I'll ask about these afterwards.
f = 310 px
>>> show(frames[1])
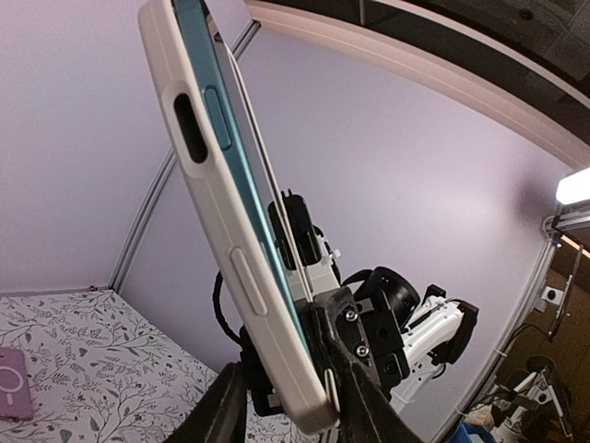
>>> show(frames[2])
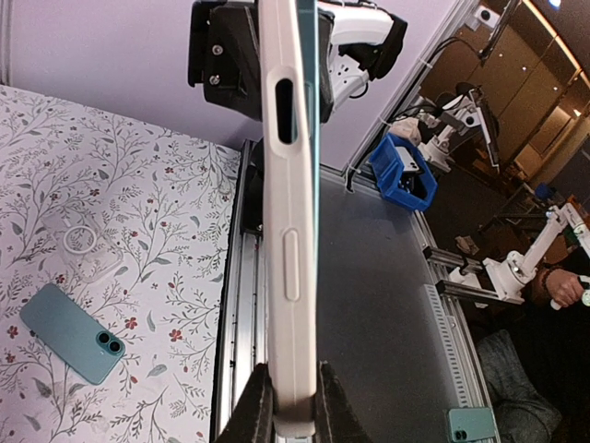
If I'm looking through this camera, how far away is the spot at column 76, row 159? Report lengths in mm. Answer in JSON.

{"value_mm": 502}

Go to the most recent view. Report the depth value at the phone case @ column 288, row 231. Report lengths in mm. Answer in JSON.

{"value_mm": 67}

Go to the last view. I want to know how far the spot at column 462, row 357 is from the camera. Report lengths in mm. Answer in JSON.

{"value_mm": 578}

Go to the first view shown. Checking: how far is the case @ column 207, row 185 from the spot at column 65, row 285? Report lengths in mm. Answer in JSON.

{"value_mm": 846}

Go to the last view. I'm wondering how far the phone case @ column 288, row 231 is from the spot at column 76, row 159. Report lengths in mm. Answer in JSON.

{"value_mm": 613}

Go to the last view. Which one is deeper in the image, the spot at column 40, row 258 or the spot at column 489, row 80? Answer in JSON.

{"value": "spot at column 489, row 80"}

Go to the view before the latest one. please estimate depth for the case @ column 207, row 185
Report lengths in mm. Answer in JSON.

{"value_mm": 84}

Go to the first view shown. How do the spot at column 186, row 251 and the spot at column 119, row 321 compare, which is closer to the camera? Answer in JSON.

{"value": "spot at column 119, row 321"}

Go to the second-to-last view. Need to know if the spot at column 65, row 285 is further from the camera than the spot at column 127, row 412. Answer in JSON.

{"value": true}

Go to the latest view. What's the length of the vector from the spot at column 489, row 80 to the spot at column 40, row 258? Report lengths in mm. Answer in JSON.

{"value_mm": 4430}

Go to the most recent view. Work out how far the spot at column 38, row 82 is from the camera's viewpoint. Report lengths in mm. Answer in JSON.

{"value_mm": 591}

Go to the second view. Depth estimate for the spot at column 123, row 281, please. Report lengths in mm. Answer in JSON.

{"value_mm": 401}

